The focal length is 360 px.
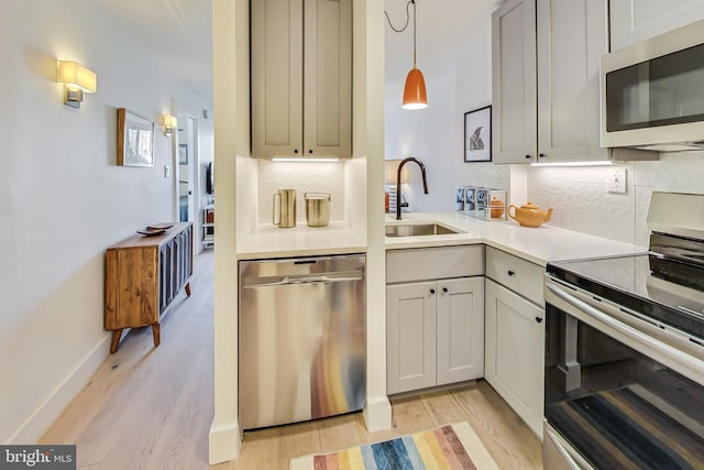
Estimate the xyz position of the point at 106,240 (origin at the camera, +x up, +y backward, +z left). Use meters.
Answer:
(-0.04, -2.56, 1.75)

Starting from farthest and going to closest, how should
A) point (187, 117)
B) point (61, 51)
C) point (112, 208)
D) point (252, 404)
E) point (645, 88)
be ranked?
point (187, 117) → point (112, 208) → point (61, 51) → point (252, 404) → point (645, 88)

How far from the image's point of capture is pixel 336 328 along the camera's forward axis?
5.57ft

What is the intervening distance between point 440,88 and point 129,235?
11.9 feet

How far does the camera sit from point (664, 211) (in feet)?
4.88

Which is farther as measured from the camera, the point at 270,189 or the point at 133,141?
the point at 133,141

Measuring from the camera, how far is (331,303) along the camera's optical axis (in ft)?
5.51

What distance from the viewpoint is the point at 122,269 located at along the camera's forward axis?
2.55 metres

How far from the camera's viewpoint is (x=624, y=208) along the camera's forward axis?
1778 millimetres

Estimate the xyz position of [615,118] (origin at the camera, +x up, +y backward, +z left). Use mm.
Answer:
(449, -1380, -1014)

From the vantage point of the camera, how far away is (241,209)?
168cm

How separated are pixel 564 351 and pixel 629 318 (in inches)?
13.0

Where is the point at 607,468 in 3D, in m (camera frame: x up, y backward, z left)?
(-0.75, -1.15, -0.82)

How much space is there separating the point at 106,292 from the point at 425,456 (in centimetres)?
233

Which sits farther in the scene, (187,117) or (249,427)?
(187,117)

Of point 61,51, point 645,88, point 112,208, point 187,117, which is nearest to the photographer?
point 645,88

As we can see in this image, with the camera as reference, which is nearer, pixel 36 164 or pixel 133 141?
pixel 36 164

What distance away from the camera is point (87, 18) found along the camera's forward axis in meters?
2.25

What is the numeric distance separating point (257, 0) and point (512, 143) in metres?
1.62

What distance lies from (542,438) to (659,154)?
1340mm

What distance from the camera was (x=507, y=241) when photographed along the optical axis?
1806 millimetres

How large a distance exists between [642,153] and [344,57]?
4.91 feet

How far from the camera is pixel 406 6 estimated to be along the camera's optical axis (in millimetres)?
2447
